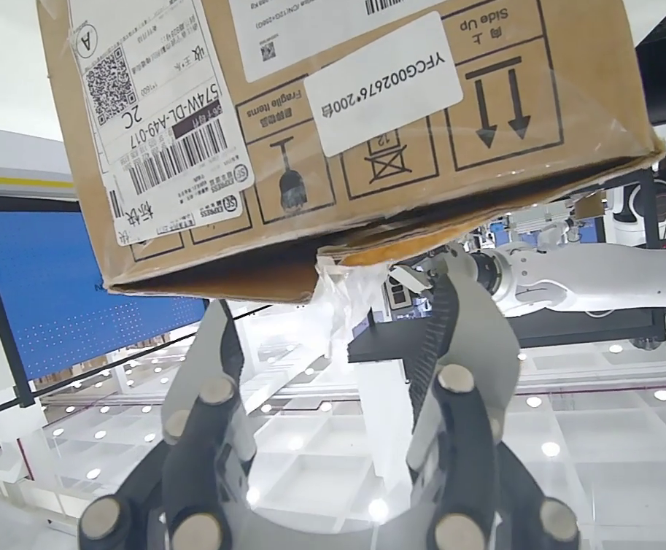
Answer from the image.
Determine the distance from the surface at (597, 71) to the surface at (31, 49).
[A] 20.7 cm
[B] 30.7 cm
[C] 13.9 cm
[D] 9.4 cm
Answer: [B] 30.7 cm
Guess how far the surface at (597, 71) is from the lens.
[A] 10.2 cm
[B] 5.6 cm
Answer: [A] 10.2 cm
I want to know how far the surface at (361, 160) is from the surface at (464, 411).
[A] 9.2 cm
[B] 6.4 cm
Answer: [A] 9.2 cm
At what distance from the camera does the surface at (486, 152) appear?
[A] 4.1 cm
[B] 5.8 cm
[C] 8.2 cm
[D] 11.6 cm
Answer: [D] 11.6 cm
